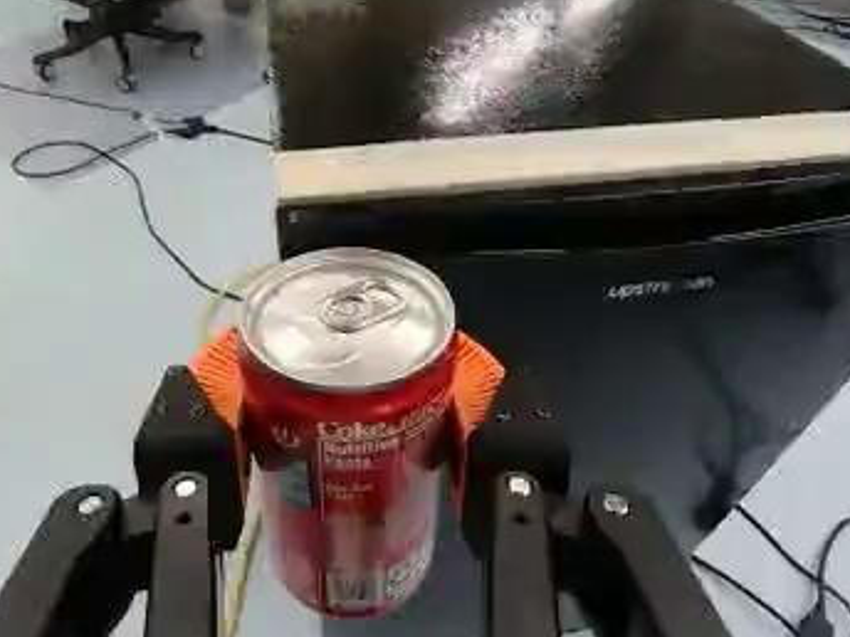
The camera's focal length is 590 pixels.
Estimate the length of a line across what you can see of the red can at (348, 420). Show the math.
Actual size ≈ 11.1 cm
Edges: (348, 250), (348, 616)
Size in pixels = 616 - 250 = 366 px
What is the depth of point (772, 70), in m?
0.467
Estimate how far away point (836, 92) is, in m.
0.440
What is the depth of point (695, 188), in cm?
35.5
